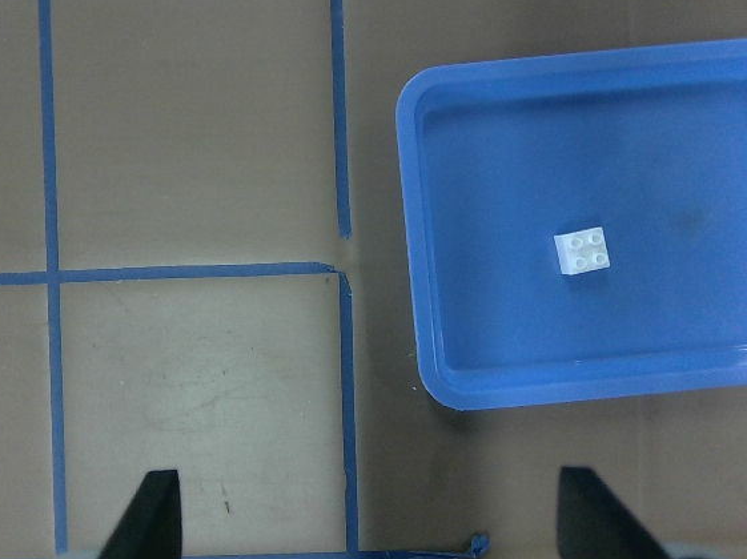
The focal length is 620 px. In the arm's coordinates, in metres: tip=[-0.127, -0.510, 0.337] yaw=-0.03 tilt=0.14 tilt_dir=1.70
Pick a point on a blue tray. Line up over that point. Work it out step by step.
Blue tray: pixel (623, 141)
Where the gripper would land: (352, 332)
Gap right in the picture ~ 0.224 m
Gap up in the picture ~ 0.153 m
Picture right, in the arm's axes = (cos(yaw), sin(yaw)) = (cos(-0.03), sin(-0.03)) = (1.000, -0.030)
Picture up, in the arm's axes = (-sin(yaw), cos(yaw)) = (0.030, 1.000)
Move = gap right * picture right + gap up * picture up = 0.224 * (1.000, -0.030) + 0.153 * (0.030, 1.000) = (0.229, 0.146) m
Target = tip + move = (-0.127, -0.510) + (0.229, 0.146) = (0.102, -0.364) m
Length of the move = sqrt(0.229**2 + 0.146**2) = 0.272 m
Lined up before moving (within 0.02 m)? 0.272 >= 0.02, so no
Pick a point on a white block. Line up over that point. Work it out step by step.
White block: pixel (582, 252)
Where the gripper would land: (352, 332)
Gap right in the picture ~ 0.181 m
Gap up in the picture ~ 0.062 m
Picture right, in the arm's axes = (cos(yaw), sin(yaw)) = (cos(-0.03), sin(-0.03)) = (1.000, -0.030)
Picture up, in the arm's axes = (-sin(yaw), cos(yaw)) = (0.030, 1.000)
Move = gap right * picture right + gap up * picture up = 0.181 * (1.000, -0.030) + 0.062 * (0.030, 1.000) = (0.183, 0.057) m
Target = tip + move = (-0.127, -0.510) + (0.183, 0.057) = (0.056, -0.453) m
Length of the move = sqrt(0.183**2 + 0.057**2) = 0.192 m
Lined up before moving (within 0.02 m)? 0.192 >= 0.02, so no
